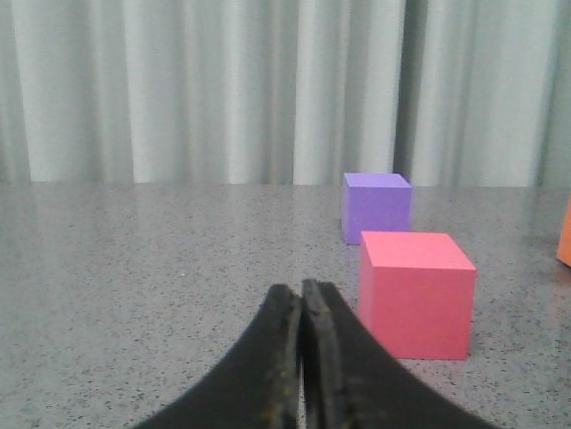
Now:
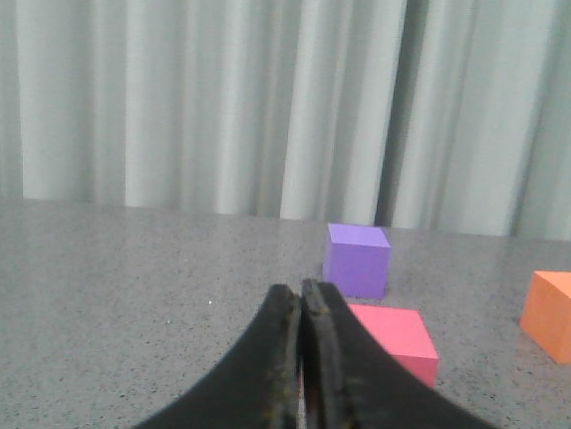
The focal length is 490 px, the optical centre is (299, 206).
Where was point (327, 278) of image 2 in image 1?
[346, 228]
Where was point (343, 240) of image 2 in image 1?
[361, 184]
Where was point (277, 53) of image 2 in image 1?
[278, 11]
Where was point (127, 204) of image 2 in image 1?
[135, 178]
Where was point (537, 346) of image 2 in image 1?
out of view
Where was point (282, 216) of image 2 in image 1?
[296, 182]
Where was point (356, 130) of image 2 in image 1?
[366, 84]
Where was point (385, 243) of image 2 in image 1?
[405, 185]
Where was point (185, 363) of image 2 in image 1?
[203, 308]
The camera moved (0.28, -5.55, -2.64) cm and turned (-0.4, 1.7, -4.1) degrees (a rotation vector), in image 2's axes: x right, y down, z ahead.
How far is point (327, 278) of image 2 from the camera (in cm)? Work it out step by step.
In image 1: (346, 228)
Lens distortion: small
Corrected for the turn = (346, 228) rotated by (0.4, -1.7, 4.1) degrees = (330, 227)
Disparity in y = 227 - 278 = -51 px
Pixels from centre = 227 - 206 = 21 px
Depth = (focal length * move down - pixels from centre * move ahead) / disparity = (490 * (-5.55) - 21 * (-2.64)) / (-51) = (-2719.5 - (-55.44)) / (-51) = -2664.06 / (-51) = 52.2 cm
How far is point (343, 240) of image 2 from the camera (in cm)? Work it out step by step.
In image 1: (361, 184)
Lens distortion: small
Corrected for the turn = (361, 184) rotated by (0.4, -1.7, 4.1) degrees = (348, 185)
Disparity in y = 185 - 240 = -55 px
Pixels from centre = 185 - 206 = -21 px
Depth = (focal length * move down - pixels from centre * move ahead) / disparity = (490 * (-5.55) - (-21) * (-2.64)) / (-55) = (-2719.5 - 55.44) / (-55) = -2774.94 / (-55) = 50.5 cm
